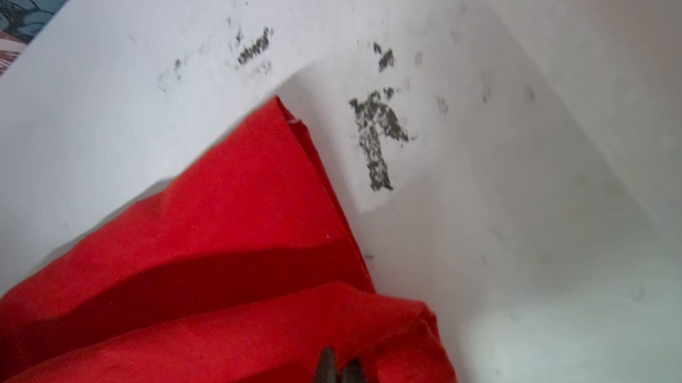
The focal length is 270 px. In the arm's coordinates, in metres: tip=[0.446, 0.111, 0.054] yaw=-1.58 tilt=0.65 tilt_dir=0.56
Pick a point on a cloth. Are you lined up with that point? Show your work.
Cloth: at (156, 344)
Going straight down, the gripper lands at: (367, 320)
Offset right in the image ≈ -0.109 m
Offset up in the image ≈ -0.016 m
Image right, in the arm's axes = (cos(yaw), sin(yaw)) = (cos(-1.58), sin(-1.58)) = (-0.009, -1.000)
Image up, in the arm's axes = (-sin(yaw), cos(yaw)) = (1.000, -0.009)
Move = offset right × image right + offset up × image up = -0.109 × (-0.009, -1.000) + (-0.016) × (1.000, -0.009) = (-0.015, 0.109) m
Goal = tip + move = (0.446, 0.111) + (-0.015, 0.109) = (0.431, 0.220) m
Distance to move = √((-0.015)² + 0.109²) = 0.110 m
Lined up (within 0.02 m)? 0.110 ≥ 0.02, so no
